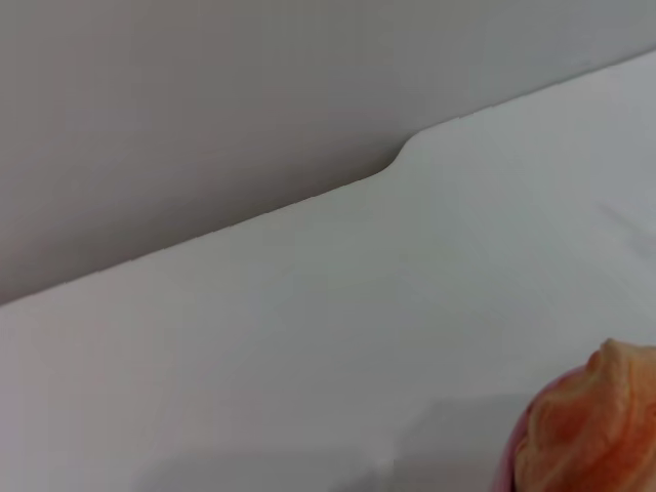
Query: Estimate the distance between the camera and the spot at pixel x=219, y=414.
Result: Close to 0.292 m.
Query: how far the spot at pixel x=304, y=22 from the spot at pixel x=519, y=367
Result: The distance is about 0.210 m.
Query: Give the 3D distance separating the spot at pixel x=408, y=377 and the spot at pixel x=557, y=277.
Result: Around 0.117 m.
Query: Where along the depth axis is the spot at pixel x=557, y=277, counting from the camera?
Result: I'd estimate 0.363 m.
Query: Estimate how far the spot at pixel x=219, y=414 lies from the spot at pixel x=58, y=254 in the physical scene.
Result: roughly 0.137 m
